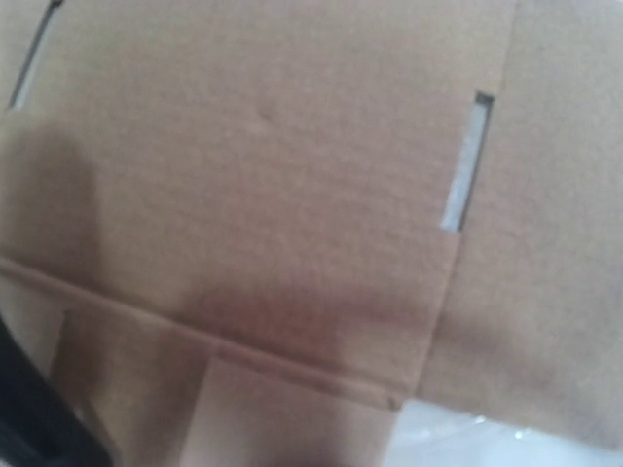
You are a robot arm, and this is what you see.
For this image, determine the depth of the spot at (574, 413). 86 millimetres
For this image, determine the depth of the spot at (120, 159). 98 millimetres
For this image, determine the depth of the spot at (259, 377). 91 millimetres
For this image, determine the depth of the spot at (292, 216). 93 millimetres
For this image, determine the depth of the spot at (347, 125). 94 millimetres
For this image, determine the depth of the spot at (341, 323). 91 millimetres
